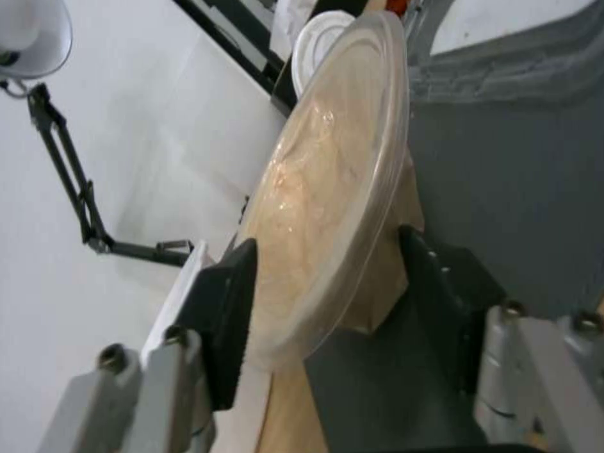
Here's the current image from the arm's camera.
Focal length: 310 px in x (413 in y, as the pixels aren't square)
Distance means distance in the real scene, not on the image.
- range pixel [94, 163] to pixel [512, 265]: 730 mm
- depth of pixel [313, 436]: 187 mm
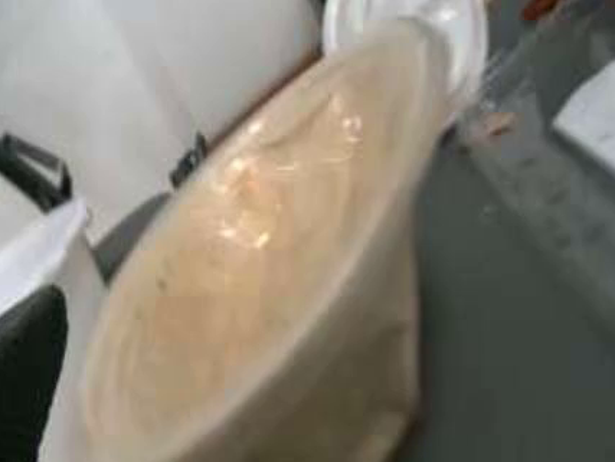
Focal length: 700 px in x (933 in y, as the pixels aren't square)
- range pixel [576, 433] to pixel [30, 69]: 685 mm
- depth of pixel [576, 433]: 189 mm
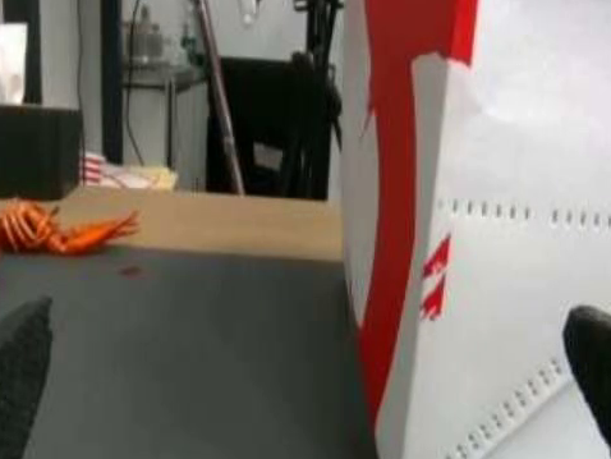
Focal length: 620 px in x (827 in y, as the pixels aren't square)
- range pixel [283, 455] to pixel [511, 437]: 99 mm
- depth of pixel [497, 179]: 208 mm
